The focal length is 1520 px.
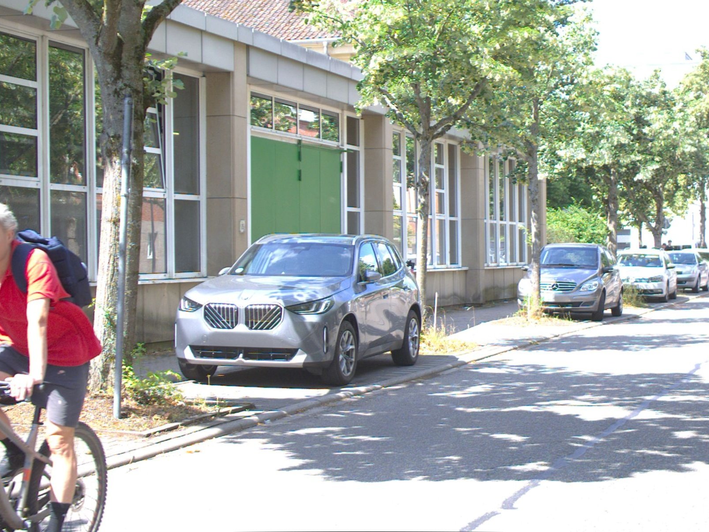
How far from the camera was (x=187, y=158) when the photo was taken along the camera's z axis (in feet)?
72.6

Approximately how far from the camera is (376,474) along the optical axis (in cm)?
1031

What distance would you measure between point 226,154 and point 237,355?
7.49 meters

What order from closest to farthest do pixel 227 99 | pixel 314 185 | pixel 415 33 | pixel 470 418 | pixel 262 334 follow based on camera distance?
1. pixel 470 418
2. pixel 262 334
3. pixel 415 33
4. pixel 227 99
5. pixel 314 185

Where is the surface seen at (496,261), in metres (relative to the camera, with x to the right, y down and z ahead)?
(3.77, -0.12, 40.21)

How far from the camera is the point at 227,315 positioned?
16153 millimetres

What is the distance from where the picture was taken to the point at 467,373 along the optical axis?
18.7 meters

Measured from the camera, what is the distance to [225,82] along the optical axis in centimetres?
2305

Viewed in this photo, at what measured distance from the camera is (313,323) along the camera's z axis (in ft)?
52.5

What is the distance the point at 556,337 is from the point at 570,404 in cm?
1084

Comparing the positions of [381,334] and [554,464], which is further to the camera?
[381,334]

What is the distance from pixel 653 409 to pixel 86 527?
8.21m

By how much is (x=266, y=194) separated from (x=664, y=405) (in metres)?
11.6

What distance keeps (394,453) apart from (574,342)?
13549 mm

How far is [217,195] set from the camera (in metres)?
23.1

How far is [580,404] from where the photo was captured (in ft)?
48.4

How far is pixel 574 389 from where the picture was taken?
16.3m

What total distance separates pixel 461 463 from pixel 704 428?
2941mm

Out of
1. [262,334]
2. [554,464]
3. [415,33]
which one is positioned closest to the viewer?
[554,464]

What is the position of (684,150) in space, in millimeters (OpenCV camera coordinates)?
(10023, -3481, 46042)

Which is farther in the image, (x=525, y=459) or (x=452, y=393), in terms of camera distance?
(x=452, y=393)

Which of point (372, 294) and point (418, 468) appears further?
point (372, 294)

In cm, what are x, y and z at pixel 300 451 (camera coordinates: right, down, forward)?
(-42, 141, 1163)
